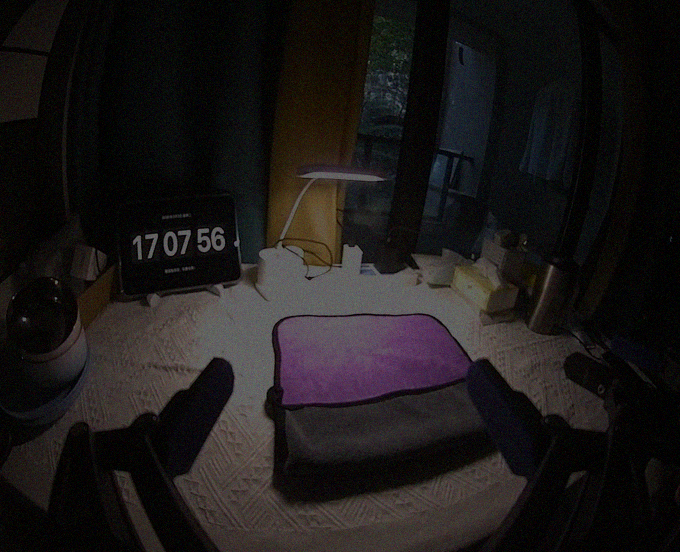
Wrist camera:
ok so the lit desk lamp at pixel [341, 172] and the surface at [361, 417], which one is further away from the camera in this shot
lit desk lamp at pixel [341, 172]
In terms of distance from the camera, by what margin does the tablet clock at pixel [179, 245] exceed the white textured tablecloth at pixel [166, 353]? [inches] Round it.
5
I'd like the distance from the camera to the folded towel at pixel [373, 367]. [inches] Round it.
15
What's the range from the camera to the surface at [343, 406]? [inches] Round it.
12
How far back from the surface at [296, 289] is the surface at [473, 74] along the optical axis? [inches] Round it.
51
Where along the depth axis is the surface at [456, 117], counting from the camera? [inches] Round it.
88
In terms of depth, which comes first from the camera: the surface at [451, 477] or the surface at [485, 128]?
surface at [451, 477]
